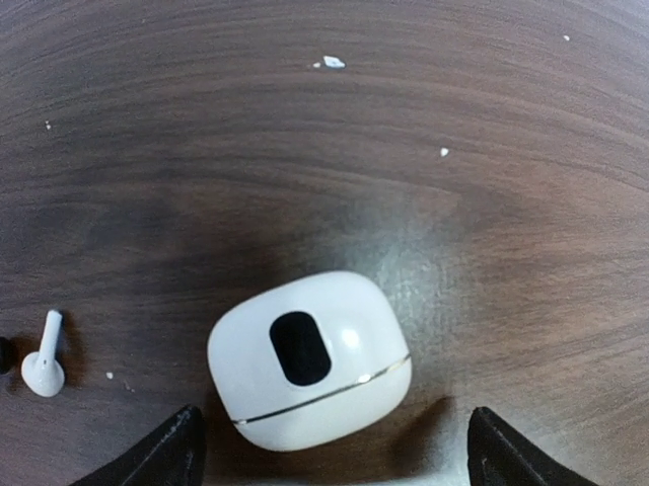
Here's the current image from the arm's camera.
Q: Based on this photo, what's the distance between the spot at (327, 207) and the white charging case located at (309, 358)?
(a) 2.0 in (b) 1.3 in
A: a
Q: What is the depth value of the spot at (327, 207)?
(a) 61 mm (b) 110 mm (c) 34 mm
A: b
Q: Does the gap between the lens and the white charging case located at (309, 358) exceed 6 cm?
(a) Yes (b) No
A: a
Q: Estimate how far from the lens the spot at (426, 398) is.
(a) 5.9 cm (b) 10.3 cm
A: b
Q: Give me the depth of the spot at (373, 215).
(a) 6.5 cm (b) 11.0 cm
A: b
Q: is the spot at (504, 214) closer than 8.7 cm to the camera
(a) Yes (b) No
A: b
